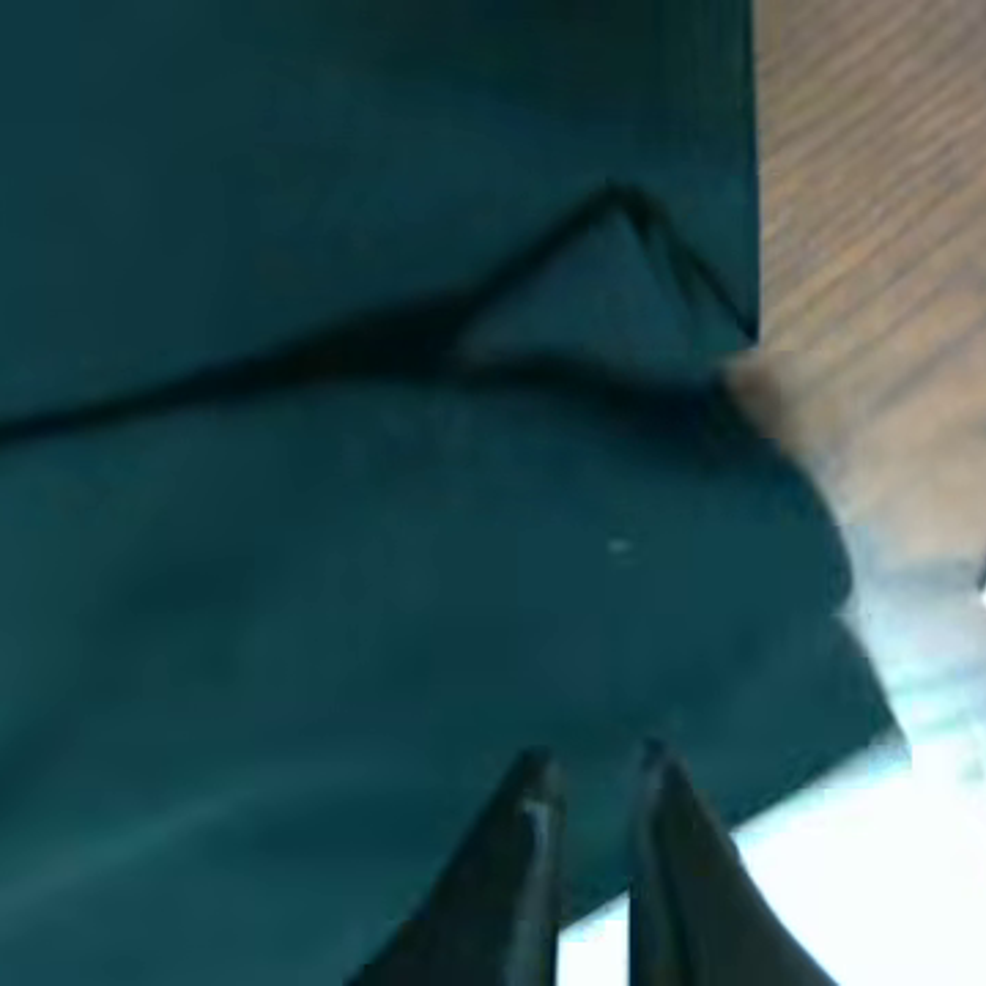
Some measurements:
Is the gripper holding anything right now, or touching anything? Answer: Not clearly holding anything; fingers open over the cloth
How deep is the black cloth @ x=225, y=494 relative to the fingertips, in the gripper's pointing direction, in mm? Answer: 144 millimeters
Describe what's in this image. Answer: A dark teal cloth with a fold across it lies over a wood-grain surface, with bright glare at the lower right and two dark gripper fingertips at the bottom.
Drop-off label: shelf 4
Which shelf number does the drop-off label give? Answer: Shelf 4
